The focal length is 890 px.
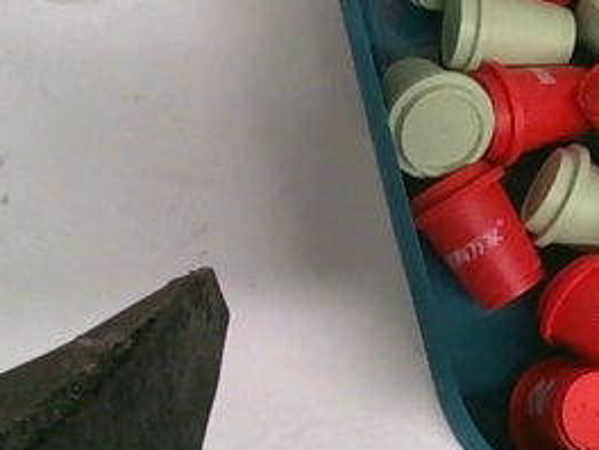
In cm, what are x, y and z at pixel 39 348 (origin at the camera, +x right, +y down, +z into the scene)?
(-8.2, 3.9, 30.1)

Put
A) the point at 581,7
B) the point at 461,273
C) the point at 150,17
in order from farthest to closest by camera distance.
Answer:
the point at 150,17
the point at 581,7
the point at 461,273

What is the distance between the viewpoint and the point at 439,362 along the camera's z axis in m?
0.234

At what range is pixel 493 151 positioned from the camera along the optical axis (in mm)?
292

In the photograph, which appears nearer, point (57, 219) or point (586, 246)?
point (586, 246)

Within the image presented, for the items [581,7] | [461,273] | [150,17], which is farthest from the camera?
[150,17]

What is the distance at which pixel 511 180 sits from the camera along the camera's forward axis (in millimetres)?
311

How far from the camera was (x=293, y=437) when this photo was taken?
293mm

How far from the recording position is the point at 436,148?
280mm

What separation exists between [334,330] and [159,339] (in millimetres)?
184

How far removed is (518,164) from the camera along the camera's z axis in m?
0.312

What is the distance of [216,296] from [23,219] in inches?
7.20

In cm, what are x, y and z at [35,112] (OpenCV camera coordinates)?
(-9.1, -4.0, 32.2)

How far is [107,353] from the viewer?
0.111 meters

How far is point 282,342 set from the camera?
0.987ft

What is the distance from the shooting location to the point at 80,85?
325 millimetres

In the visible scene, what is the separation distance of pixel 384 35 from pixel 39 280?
14.8cm

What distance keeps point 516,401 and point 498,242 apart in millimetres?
53

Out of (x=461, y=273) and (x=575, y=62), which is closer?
(x=461, y=273)

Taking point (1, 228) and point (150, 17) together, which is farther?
point (150, 17)

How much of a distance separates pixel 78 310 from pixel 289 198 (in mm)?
78

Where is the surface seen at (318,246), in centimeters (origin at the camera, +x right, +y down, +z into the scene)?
(0.7, 0.7, 30.9)

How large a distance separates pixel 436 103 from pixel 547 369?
9.3 centimetres
